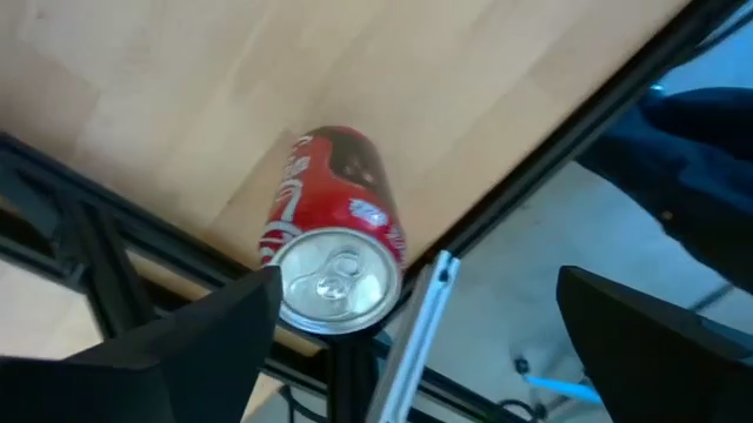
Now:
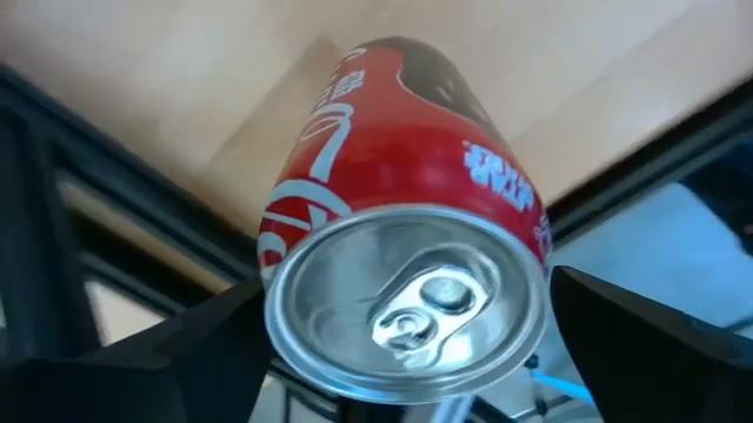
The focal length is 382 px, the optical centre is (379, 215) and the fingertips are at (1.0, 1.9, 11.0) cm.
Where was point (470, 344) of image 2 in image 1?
[365, 296]
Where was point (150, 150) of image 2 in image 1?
[174, 215]
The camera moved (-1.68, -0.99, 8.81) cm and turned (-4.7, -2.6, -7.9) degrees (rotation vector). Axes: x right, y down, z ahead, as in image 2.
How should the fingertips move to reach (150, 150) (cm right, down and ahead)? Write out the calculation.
Same point in image 1: (174, 215)
Lens distortion: small
With the camera's turn undone = (174, 215) rotated by (4.7, 2.6, 7.9) degrees = (199, 157)
Disparity in x = 199 - 150 = 49 px
Pixels from centre = 199 - 379 = -180 px
Depth = (focal length * move right - pixels from centre * move ahead) / disparity = (382 * (-1.68) - (-180) * 8.81) / 49 = (-641.76 - (-1585.8)) / 49 = 944.04 / 49 = 19.3 cm
Right of the camera = (x - centre x) * depth / focal length = (150 - 379) * 19.3 / 382 = -11.6 cm
Down from the camera = (y - centre y) * depth / focal length = (150 - 215) * 19.3 / 382 = -3.3 cm
Offset = (right, down, depth) - fingertips = (-11.6, -3.3, 19.3) - (1.0, 1.9, 11.0) = (-12.6, -5.2, 8.3) cm
Between the fingers? no
